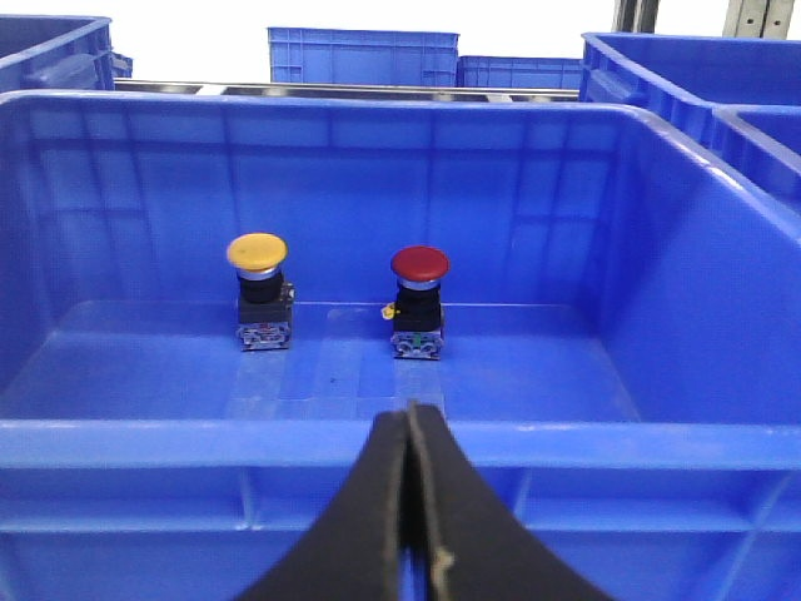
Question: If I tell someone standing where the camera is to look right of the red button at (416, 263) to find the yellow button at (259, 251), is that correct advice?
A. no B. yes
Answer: A

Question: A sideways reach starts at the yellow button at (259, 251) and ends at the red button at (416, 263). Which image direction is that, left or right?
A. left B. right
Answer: B

